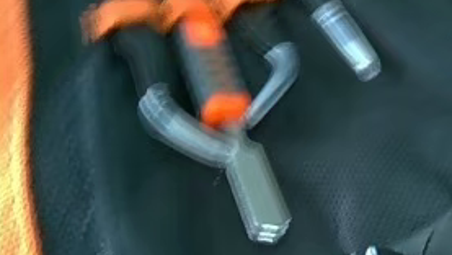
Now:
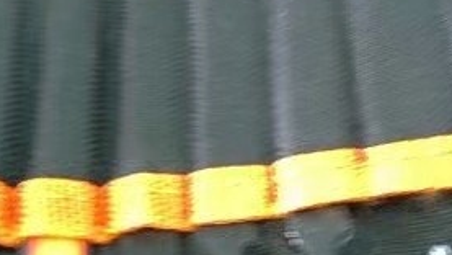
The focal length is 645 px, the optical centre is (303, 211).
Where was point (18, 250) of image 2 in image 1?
[174, 30]
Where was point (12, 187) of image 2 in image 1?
[160, 1]
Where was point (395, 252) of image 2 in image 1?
out of view
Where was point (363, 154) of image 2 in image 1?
out of view
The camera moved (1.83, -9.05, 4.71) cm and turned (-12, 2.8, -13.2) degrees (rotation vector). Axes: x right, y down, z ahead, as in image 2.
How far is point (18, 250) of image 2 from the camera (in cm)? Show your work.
In image 1: (174, 30)
Lens distortion: small
Corrected for the turn = (174, 30) rotated by (12, -2.8, 13.2) degrees = (194, -161)
Parallax in y = -161 - 250 = -411 px
Pixels from centre = -161 - 211 = -372 px
Depth = (focal length * move down - pixels from centre * move ahead) / parallax = (645 * (-9.05) - (-372) * 4.71) / (-411) = (-5837.25 - (-1752.12)) / (-411) = -4085.13 / (-411) = 9.9 cm
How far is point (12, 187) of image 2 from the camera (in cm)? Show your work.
In image 1: (160, 1)
Lens distortion: small
Corrected for the turn = (160, 1) rotated by (12, -2.8, 13.2) degrees = (185, -200)
Parallax in y = -200 - 187 = -387 px
Pixels from centre = -200 - 211 = -411 px
Depth = (focal length * move down - pixels from centre * move ahead) / parallax = (645 * (-9.05) - (-411) * 4.71) / (-387) = (-5837.25 - (-1935.81)) / (-387) = -3901.44 / (-387) = 10.1 cm
